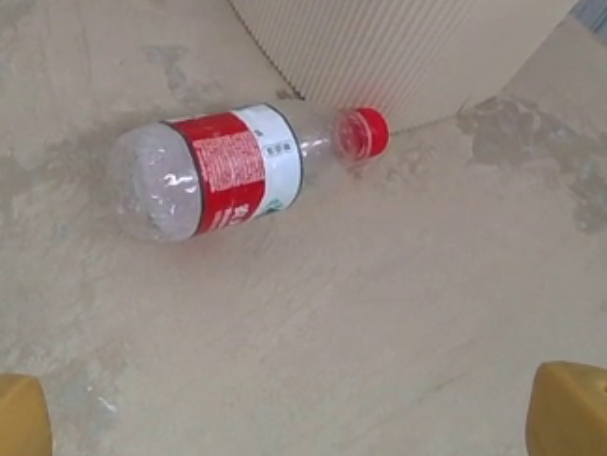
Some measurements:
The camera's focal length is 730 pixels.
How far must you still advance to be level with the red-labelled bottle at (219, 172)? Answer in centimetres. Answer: 24.7
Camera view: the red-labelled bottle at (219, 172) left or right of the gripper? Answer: left
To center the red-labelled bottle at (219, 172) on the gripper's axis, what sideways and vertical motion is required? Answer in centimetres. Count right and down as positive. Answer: (-3.1, 10.4)
